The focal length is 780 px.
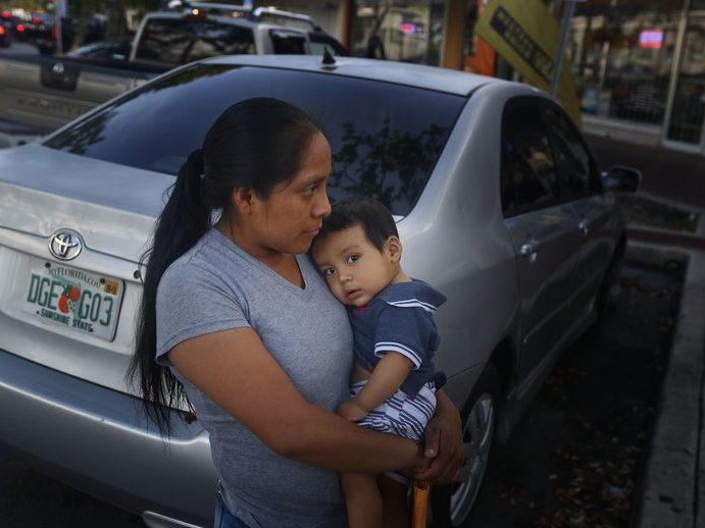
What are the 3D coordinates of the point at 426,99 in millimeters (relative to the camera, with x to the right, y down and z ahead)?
(298, -659, 3142)

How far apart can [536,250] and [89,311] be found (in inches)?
72.9

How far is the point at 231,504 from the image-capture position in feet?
5.25

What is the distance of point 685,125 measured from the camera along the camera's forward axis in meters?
15.2

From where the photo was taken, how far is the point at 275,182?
136 centimetres

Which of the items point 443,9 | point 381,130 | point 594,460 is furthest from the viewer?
point 443,9

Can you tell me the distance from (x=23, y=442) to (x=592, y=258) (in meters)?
3.22

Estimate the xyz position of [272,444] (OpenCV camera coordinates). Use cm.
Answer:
(-13, 31, 132)

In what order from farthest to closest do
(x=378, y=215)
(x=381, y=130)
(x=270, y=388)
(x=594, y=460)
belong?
(x=594, y=460) → (x=381, y=130) → (x=378, y=215) → (x=270, y=388)

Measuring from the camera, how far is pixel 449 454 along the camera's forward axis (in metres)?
1.58

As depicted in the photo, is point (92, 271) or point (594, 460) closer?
point (92, 271)

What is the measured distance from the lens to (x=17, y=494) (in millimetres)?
3047

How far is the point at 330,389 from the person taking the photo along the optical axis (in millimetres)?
1477

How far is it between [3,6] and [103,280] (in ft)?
238

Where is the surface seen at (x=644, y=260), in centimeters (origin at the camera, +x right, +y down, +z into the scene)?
(286, -4, 770)

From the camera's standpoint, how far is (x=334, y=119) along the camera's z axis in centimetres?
303

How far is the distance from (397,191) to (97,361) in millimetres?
1130

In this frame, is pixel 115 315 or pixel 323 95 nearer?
pixel 115 315

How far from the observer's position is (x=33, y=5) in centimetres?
6235

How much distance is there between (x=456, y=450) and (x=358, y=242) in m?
0.47

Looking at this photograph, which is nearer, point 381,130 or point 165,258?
point 165,258

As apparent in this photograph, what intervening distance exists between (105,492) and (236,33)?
7.10 m

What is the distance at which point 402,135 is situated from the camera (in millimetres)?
2971
